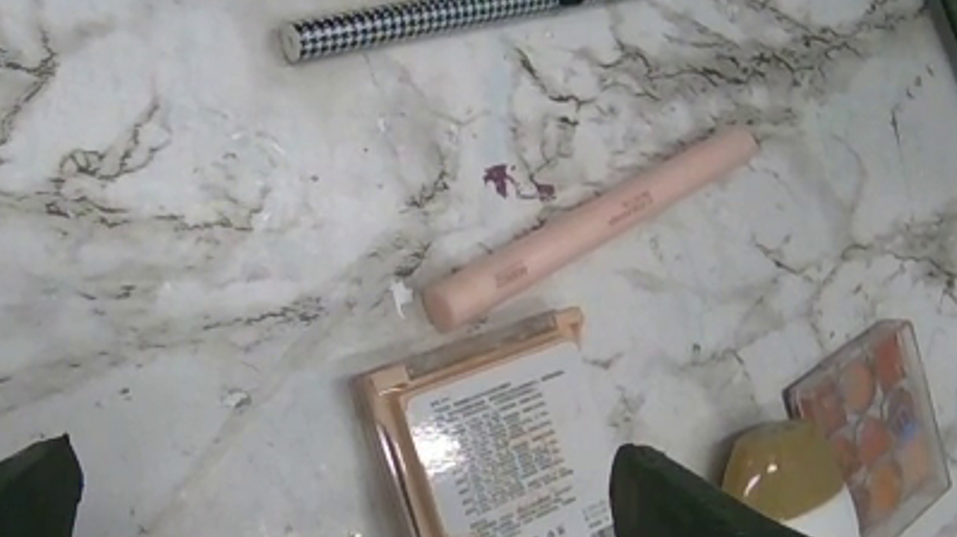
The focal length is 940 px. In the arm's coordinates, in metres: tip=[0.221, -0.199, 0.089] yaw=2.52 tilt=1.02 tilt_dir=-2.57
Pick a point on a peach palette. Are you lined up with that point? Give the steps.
Peach palette: pixel (864, 396)
Where the gripper would land if it went straight down: (179, 441)
Gap right in the image ≈ 0.249 m
Gap up in the image ≈ 0.008 m
Image right, in the arm's axes = (cos(yaw), sin(yaw)) = (cos(2.52), sin(2.52)) = (-0.813, 0.582)
Image up, in the arm's axes = (-sin(yaw), cos(yaw)) = (-0.582, -0.813)
Move = gap right × image right + gap up × image up = 0.249 × (-0.813, 0.582) + 0.008 × (-0.582, -0.813) = (-0.207, 0.138) m
Goal = tip + move = (0.221, -0.199) + (-0.207, 0.138) = (0.014, -0.061) m
Distance to move = √((-0.207)² + 0.138²) = 0.249 m
Lined up (within 0.02 m)? 0.249 ≥ 0.02, so no
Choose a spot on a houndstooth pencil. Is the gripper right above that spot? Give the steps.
Houndstooth pencil: pixel (315, 37)
Where the gripper would land if it went straight down: (179, 441)
Gap right in the image ≈ 0.029 m
Gap up in the image ≈ 0.096 m
Image right, in the arm's axes = (cos(yaw), sin(yaw)) = (cos(2.52), sin(2.52)) = (-0.813, 0.582)
Image up, in the arm's axes = (-sin(yaw), cos(yaw)) = (-0.582, -0.813)
Move = gap right × image right + gap up × image up = 0.029 × (-0.813, 0.582) + 0.096 × (-0.582, -0.813) = (-0.079, -0.061) m
Goal = tip + move = (0.221, -0.199) + (-0.079, -0.061) = (0.142, -0.260) m
Distance to move = √((-0.079)² + (-0.061)²) = 0.100 m
Lined up (within 0.02 m)? 0.100 ≥ 0.02, so no
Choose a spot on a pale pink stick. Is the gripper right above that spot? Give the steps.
Pale pink stick: pixel (497, 276)
Where the gripper would land if it went straight down: (179, 441)
Gap right in the image ≈ 0.086 m
Gap up in the image ≈ 0.042 m
Image right, in the arm's axes = (cos(yaw), sin(yaw)) = (cos(2.52), sin(2.52)) = (-0.813, 0.582)
Image up, in the arm's axes = (-sin(yaw), cos(yaw)) = (-0.582, -0.813)
Move = gap right × image right + gap up × image up = 0.086 × (-0.813, 0.582) + 0.042 × (-0.582, -0.813) = (-0.094, 0.016) m
Goal = tip + move = (0.221, -0.199) + (-0.094, 0.016) = (0.127, -0.183) m
Distance to move = √((-0.094)² + 0.016²) = 0.095 m
Lined up (within 0.02 m)? 0.095 ≥ 0.02, so no
